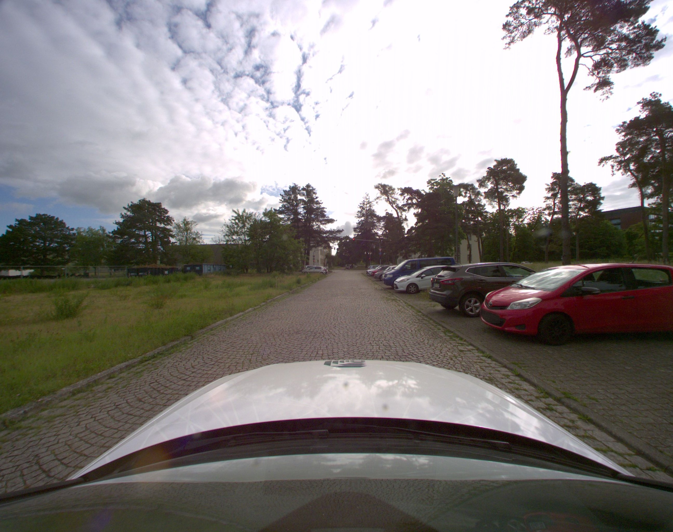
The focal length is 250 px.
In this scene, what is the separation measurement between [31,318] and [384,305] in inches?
471

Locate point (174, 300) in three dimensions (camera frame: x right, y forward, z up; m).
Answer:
(-7.50, 11.29, -1.61)

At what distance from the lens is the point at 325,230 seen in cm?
6426

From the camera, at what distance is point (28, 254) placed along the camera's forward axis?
209 feet

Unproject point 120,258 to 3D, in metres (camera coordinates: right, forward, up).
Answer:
(-48.82, 55.77, 1.39)

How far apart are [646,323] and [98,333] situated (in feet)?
36.4

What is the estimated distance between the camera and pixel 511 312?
503 cm

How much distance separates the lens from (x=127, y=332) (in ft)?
20.0

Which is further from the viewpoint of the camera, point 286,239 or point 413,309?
point 286,239

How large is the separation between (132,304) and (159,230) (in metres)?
64.3

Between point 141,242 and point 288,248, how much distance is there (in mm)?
41300

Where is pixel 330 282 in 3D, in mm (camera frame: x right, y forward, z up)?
(-1009, 23481, -1655)

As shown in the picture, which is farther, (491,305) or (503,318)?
(491,305)

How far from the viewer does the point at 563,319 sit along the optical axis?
477 centimetres

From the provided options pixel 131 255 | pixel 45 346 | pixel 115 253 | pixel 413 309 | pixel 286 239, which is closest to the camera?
pixel 45 346

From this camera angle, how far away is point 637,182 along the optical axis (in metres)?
34.8

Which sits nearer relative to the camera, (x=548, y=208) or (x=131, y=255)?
(x=131, y=255)

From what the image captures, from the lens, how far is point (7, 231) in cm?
6053

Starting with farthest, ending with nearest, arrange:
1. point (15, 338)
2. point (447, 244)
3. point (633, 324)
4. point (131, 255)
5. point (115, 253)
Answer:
point (115, 253), point (131, 255), point (447, 244), point (15, 338), point (633, 324)

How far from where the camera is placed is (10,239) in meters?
58.3

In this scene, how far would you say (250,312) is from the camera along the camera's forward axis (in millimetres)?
9158

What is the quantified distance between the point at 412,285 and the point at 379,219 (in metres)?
66.5

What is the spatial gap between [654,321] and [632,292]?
0.66 metres
